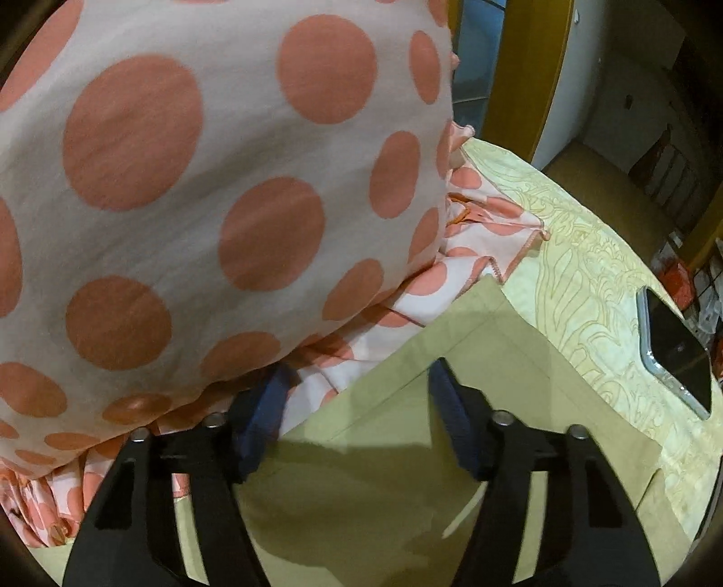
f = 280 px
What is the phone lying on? the pale patterned bedding
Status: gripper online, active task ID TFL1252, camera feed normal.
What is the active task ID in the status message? The active task ID is TFL1252.
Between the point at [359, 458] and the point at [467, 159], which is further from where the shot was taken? The point at [467, 159] is the farther one.
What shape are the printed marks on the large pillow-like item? They are round dots.
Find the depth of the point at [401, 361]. 11.4 cm from the camera.
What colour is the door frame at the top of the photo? yellowish brown
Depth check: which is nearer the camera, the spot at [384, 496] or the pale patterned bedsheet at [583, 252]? I'd say the spot at [384, 496].
